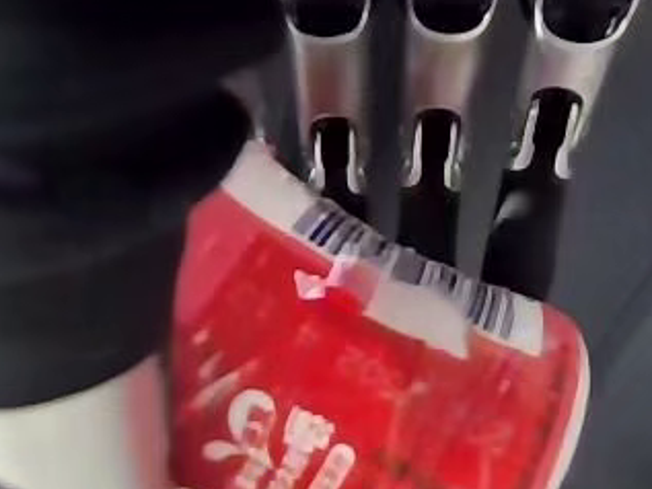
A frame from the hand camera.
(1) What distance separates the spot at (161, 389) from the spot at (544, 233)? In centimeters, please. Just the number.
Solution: 9.4
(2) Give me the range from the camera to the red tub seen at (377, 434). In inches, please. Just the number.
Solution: 3.6
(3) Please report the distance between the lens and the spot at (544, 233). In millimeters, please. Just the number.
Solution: 138
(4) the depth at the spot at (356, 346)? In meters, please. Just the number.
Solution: 0.095
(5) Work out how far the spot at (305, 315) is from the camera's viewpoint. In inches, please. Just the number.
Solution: 3.8
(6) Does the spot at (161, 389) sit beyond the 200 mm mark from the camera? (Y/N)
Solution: N
